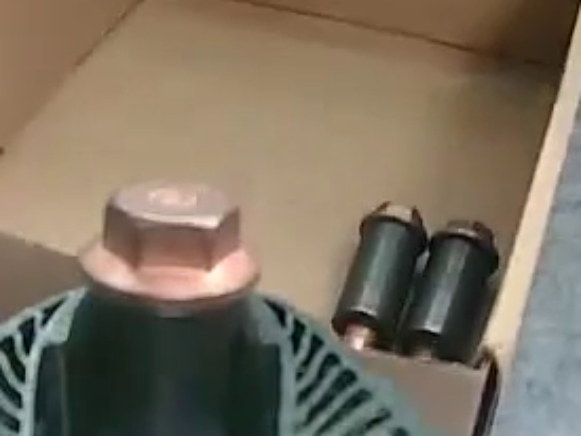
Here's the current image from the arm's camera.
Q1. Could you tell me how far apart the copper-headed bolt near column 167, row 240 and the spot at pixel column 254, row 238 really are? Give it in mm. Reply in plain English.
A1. Estimated: 196 mm.

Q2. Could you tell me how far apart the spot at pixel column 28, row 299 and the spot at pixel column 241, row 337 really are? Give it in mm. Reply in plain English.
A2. Estimated: 146 mm.

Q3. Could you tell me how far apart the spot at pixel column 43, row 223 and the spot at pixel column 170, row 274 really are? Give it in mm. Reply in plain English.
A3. Estimated: 210 mm.

